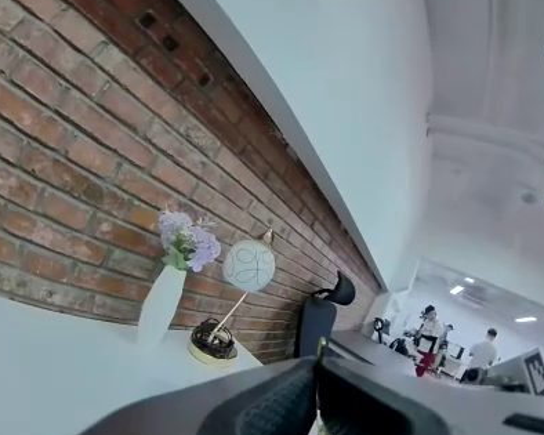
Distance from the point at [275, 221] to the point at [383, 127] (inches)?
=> 28.1 in
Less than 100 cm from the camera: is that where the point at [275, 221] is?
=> yes
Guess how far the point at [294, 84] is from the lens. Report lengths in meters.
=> 0.504 m
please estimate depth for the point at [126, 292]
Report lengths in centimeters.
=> 47.4 cm
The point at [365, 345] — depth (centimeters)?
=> 152.9 cm
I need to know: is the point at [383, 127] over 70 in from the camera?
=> no
